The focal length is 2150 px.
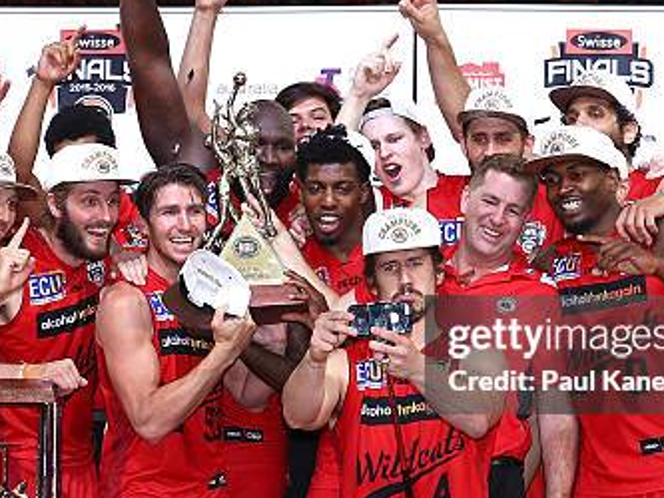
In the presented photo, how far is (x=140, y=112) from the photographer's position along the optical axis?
8917mm

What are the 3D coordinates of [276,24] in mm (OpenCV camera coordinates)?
(-263, -1057, 10141)

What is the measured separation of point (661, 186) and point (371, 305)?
163 cm

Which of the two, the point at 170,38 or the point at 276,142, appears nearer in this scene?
the point at 276,142

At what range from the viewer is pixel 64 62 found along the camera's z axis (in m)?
8.74

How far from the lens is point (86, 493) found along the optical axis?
26.7ft

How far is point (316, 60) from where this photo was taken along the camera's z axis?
10098mm

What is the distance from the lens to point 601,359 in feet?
26.2

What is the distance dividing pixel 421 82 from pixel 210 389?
9.91ft

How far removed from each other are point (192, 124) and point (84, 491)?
1.71m

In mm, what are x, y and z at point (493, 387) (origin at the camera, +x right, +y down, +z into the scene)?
(548, 470, 7320)

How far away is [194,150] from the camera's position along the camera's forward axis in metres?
8.88

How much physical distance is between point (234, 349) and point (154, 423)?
18.1 inches

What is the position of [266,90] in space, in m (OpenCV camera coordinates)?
(-0.31, -0.74, 10.08)

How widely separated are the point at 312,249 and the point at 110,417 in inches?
41.0

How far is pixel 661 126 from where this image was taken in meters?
10.1

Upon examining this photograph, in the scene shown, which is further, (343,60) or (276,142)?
(343,60)

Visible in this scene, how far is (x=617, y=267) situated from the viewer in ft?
25.7

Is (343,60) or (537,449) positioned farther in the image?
(343,60)

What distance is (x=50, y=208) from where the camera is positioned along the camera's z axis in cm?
826

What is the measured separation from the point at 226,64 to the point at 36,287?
93.0 inches
